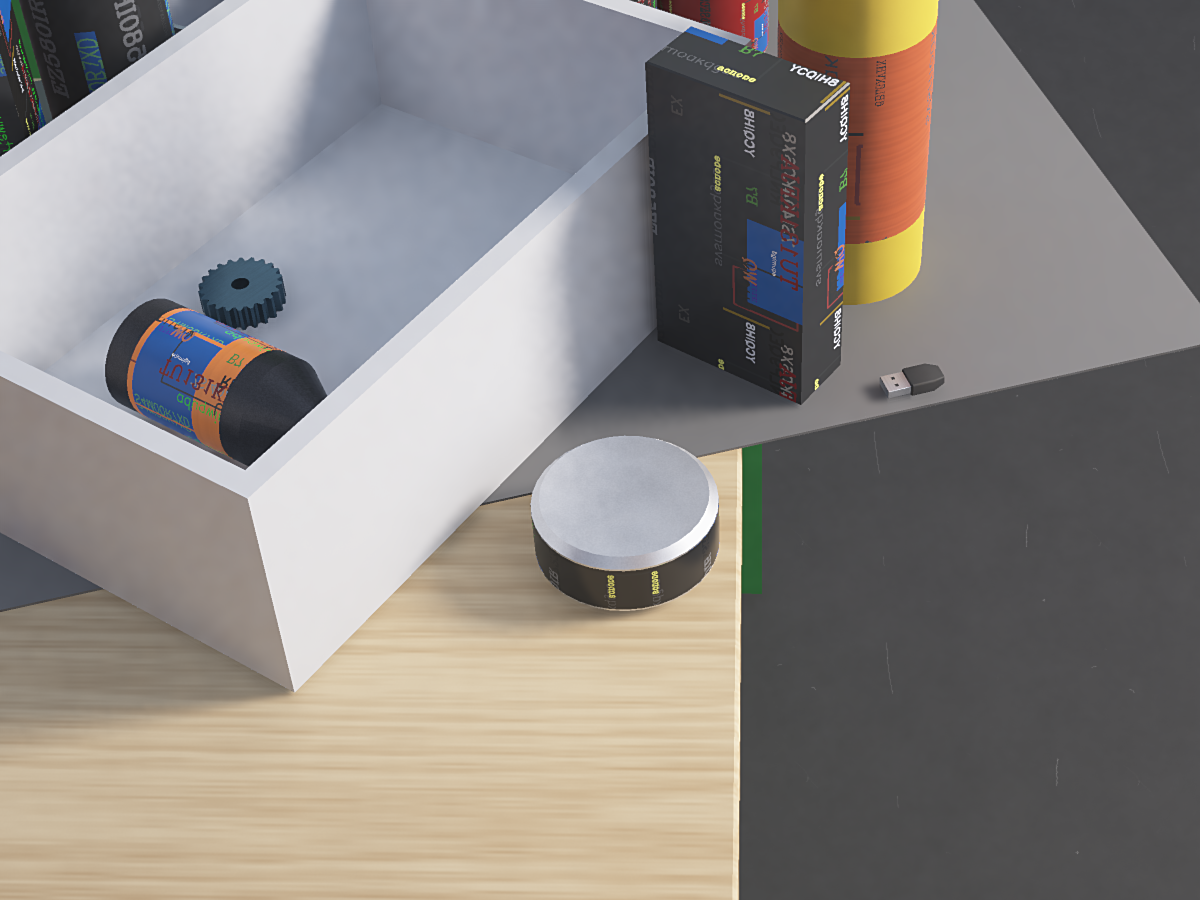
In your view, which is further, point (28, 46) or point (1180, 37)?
point (1180, 37)

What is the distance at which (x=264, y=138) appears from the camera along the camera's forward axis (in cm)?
115.0

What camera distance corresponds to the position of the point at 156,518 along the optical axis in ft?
2.903

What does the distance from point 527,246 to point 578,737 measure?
0.724 ft

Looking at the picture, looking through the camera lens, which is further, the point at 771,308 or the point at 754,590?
the point at 754,590

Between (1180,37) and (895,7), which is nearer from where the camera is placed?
(895,7)

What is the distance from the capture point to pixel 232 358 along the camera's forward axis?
981 millimetres

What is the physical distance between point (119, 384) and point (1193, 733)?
1203 mm

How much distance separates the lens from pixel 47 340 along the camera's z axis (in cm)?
106.4

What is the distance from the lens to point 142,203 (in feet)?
3.562

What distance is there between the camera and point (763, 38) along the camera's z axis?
123.5cm

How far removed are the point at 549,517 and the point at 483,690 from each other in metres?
0.083

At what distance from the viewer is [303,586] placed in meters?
0.884

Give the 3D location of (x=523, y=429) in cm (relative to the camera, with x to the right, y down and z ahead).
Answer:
(-3.6, -1.0, 99.5)

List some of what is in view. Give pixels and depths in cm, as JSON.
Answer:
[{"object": "bottle", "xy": [208, 380], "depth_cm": 97.9}, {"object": "gear", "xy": [242, 293], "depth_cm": 108.6}]

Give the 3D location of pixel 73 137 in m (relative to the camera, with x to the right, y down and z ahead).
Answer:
(-0.259, -0.154, 1.026)

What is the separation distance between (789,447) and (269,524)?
1.378 metres

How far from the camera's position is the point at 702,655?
91.4 cm
